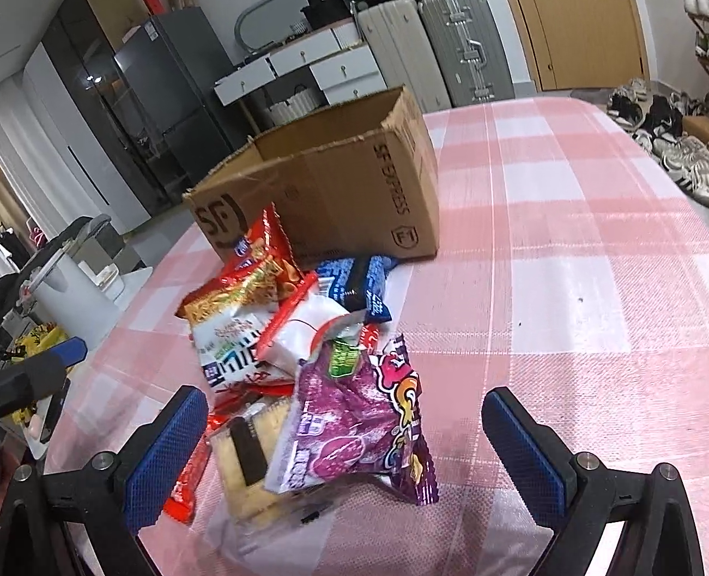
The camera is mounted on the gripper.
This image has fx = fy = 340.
Query: What is the distance between the camera and point (152, 495)? Reply in plain English.
Result: From where the picture was taken, point (152, 495) is about 6.0 centimetres away.
Query: Tell me whether the dark fridge at (166, 101) is closer to the camera than point (557, 295). Yes or no?
Result: no
Query: Which is nearer to us in this shot, point (87, 202) or point (130, 365)? Reply in plain English.
Result: Looking at point (87, 202) and point (130, 365), what sits nearer the lens is point (130, 365).
Query: Where along the depth axis is point (79, 238), counting from the camera? Reply in plain English.
Result: Point (79, 238) appears at a camera distance of 150.0 centimetres.
Query: What's the camera depth reading for point (294, 268)? Reply in plain English.
Result: The camera's distance to point (294, 268) comes out to 26.8 centimetres.
